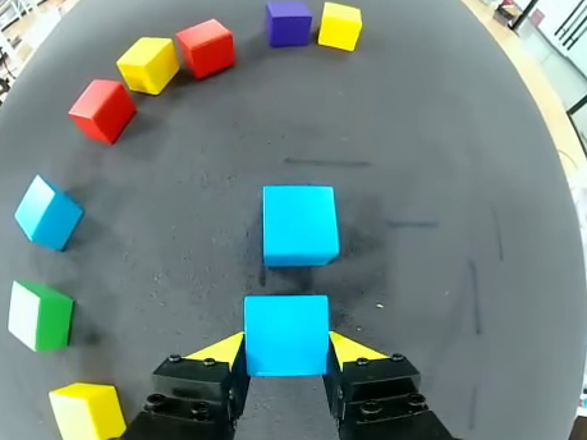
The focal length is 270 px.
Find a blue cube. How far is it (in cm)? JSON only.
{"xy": [285, 335], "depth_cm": 9.2}
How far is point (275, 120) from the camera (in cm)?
15.5
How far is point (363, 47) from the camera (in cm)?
18.5
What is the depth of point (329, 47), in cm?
18.0
